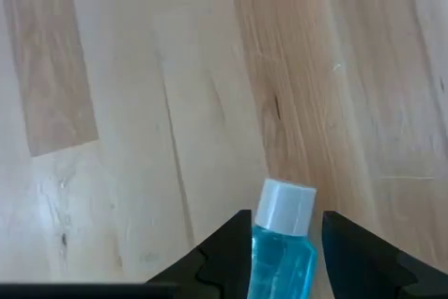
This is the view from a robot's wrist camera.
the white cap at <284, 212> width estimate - 2 cm
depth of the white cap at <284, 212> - 12 cm
